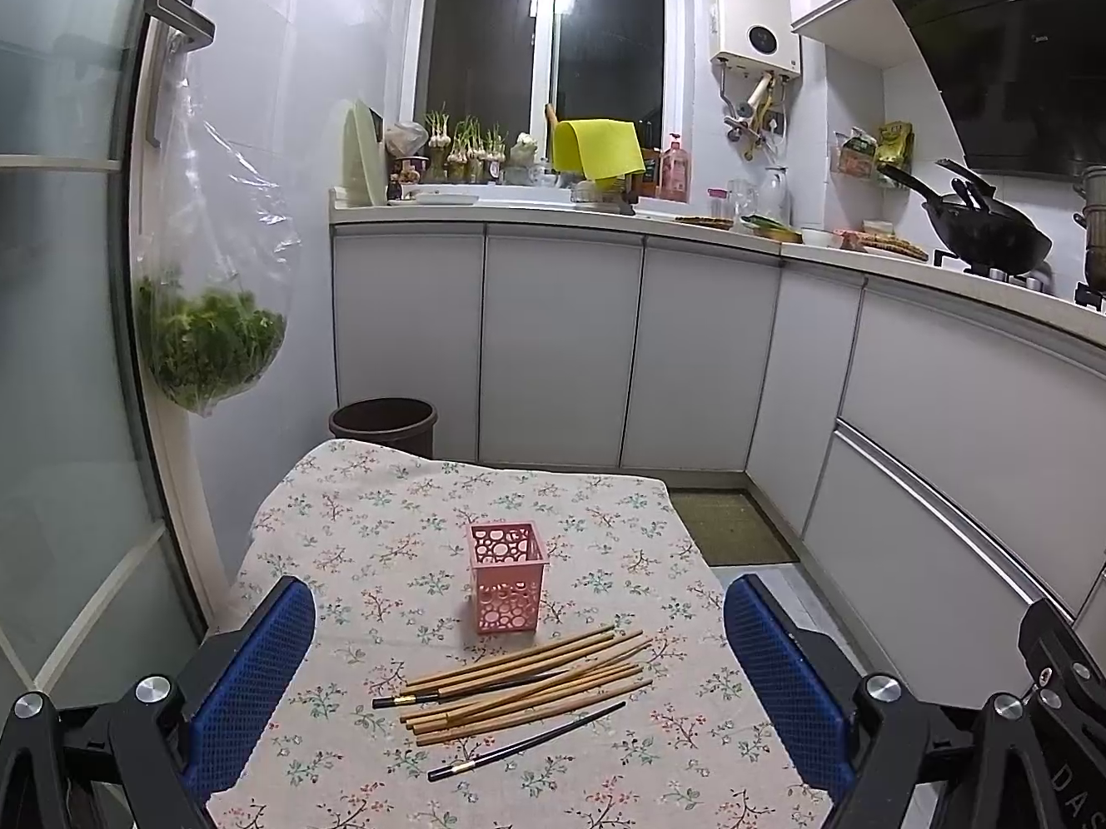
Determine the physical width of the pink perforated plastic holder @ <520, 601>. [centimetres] 7.0 centimetres.
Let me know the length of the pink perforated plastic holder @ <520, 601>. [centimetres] 12.4 centimetres.
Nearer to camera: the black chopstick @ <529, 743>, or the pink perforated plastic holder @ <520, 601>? The black chopstick.
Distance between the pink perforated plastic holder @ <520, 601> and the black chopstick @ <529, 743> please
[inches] 6.3 inches.
